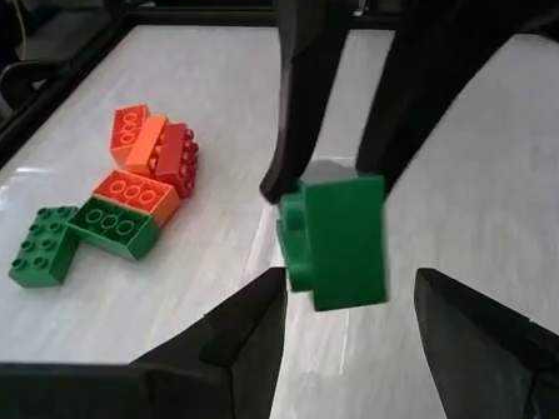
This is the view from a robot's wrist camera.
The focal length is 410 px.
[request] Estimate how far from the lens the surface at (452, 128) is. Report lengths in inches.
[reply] Around 14.7 in
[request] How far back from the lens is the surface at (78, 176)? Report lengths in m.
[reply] Around 0.394 m
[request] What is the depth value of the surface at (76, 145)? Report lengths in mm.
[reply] Around 427 mm
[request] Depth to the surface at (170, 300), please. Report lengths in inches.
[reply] Around 11.6 in
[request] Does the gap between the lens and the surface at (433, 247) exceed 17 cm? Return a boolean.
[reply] True
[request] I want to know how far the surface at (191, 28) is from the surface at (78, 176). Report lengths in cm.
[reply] Around 28.8 cm
